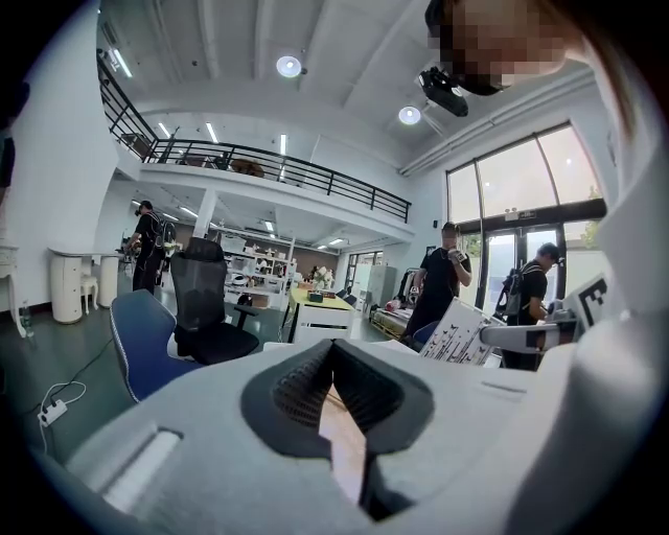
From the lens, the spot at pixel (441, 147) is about 309.0 centimetres away.
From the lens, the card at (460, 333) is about 18.4 centimetres away.
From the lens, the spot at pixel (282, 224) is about 524.1 centimetres away.
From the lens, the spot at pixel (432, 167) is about 390.4 centimetres away.
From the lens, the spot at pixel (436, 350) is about 19.7 centimetres away.
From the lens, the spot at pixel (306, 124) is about 363.2 centimetres away.
